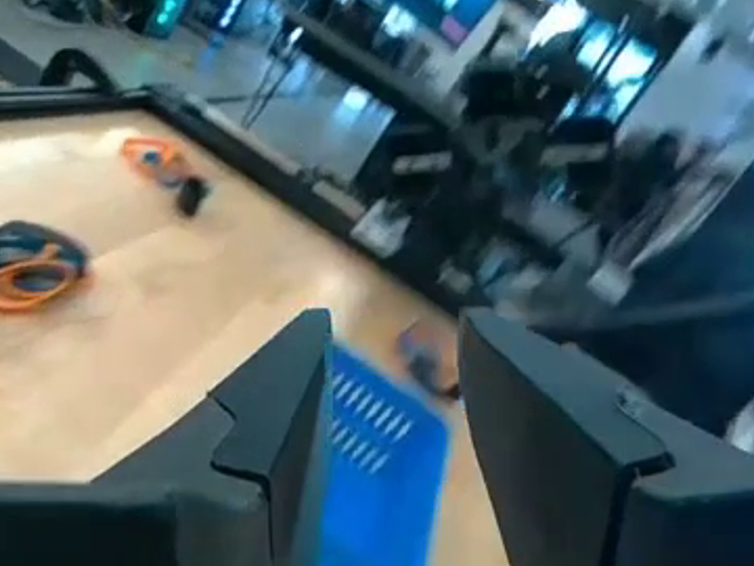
Measured from the fingertips, the blue basket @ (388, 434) is 318 mm away.
